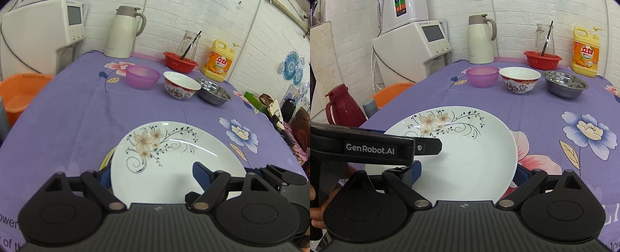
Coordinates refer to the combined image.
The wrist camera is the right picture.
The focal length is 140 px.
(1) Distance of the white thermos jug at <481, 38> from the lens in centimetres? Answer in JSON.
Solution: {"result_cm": 58.4}
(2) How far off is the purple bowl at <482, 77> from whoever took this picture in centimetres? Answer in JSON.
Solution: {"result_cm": 36.5}
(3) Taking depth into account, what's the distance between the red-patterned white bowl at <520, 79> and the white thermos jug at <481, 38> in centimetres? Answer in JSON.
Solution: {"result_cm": 41.7}
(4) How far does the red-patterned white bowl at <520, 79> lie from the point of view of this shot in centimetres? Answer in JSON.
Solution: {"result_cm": 29.8}
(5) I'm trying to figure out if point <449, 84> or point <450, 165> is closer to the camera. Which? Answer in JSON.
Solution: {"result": "point <450, 165>"}
